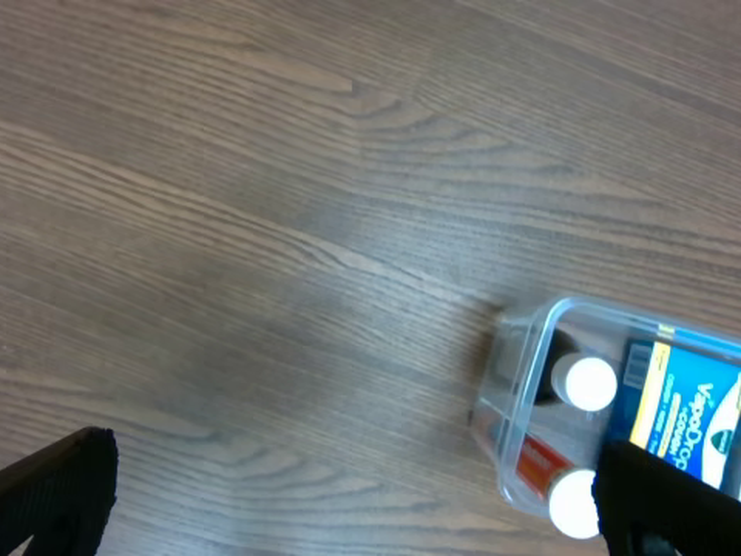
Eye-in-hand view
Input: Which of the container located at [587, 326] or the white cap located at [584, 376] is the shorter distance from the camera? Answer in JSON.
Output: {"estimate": "white cap"}
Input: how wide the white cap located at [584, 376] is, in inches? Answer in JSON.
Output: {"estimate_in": 1.3}
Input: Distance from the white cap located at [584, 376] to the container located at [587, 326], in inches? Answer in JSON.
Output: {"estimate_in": 5.4}
